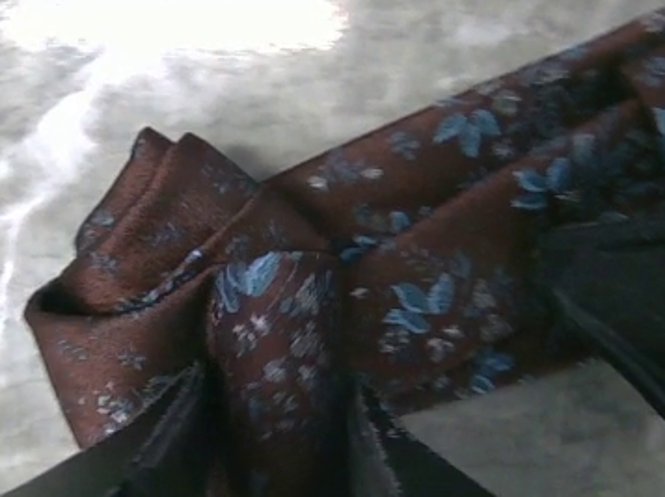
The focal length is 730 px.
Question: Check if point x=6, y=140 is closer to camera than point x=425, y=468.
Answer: No

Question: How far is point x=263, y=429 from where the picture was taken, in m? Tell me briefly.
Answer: 0.129 metres from the camera.

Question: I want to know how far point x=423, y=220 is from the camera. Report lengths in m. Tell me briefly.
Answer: Somewhere near 0.147 metres.

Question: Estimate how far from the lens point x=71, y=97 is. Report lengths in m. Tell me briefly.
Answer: I'd say 0.161 metres.

